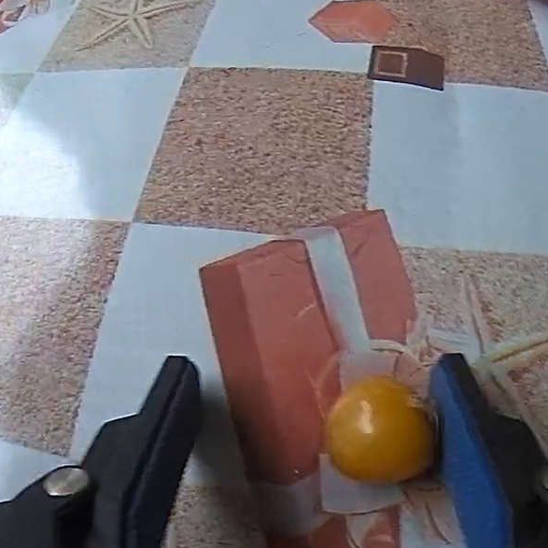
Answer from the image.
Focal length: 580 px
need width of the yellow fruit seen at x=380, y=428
2.2 centimetres

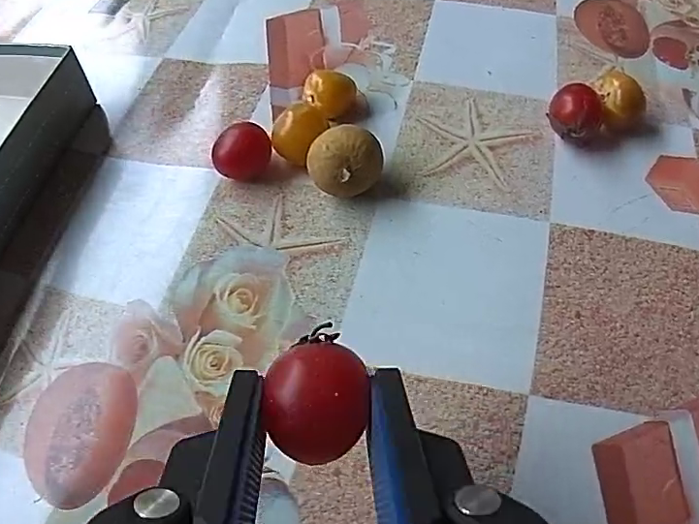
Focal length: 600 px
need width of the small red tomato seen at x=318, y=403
2.1 centimetres

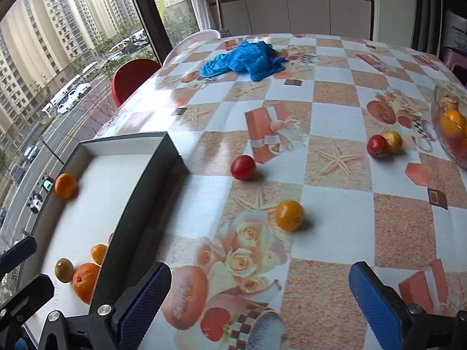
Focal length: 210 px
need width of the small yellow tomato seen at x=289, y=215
2.2 centimetres

